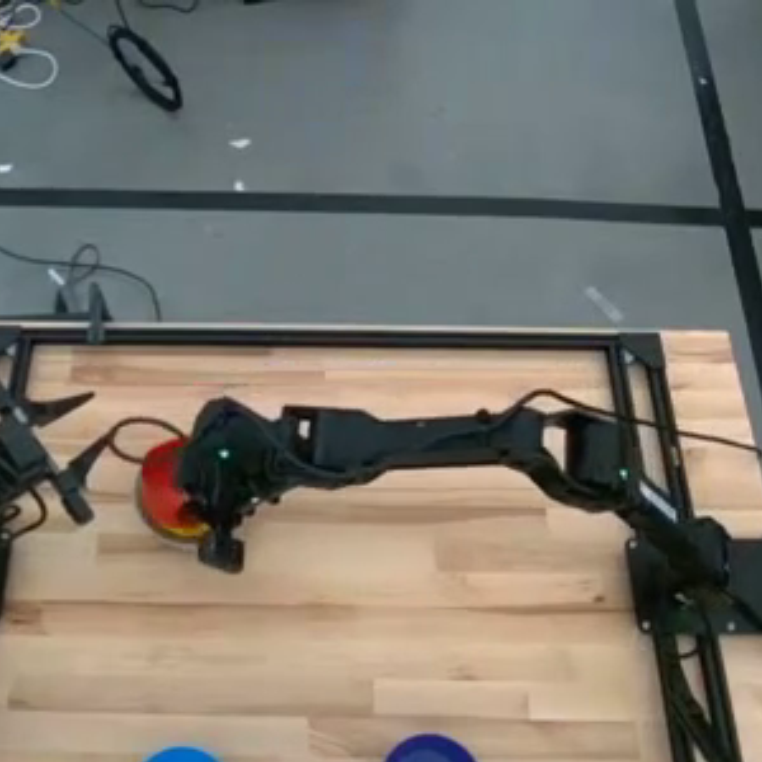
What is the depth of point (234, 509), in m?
0.905
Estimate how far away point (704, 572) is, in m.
0.889
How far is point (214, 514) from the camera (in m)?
0.901
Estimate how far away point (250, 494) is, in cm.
87.8
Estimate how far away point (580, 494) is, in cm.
73.7
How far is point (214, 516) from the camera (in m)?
0.899
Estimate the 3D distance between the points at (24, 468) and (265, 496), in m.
0.250
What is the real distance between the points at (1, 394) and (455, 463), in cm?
47.9
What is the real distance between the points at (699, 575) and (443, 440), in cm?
36.8
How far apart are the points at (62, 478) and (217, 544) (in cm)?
18.1
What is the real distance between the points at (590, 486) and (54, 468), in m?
0.555
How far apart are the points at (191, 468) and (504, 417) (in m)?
0.328
